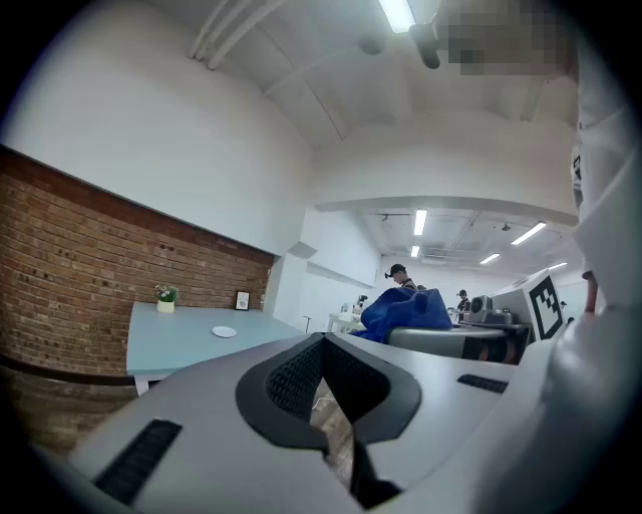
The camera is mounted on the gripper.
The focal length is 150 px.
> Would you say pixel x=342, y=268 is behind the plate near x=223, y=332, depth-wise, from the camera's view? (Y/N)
Y.
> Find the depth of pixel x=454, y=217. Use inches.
Roughly 106.8 inches.
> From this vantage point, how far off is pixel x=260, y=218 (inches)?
Roughly 56.3 inches.
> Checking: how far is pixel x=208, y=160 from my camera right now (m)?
Roughly 0.906 metres.
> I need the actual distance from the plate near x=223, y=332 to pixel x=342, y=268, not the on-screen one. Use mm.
Roughly 2502 millimetres.
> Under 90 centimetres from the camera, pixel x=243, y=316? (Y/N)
N.
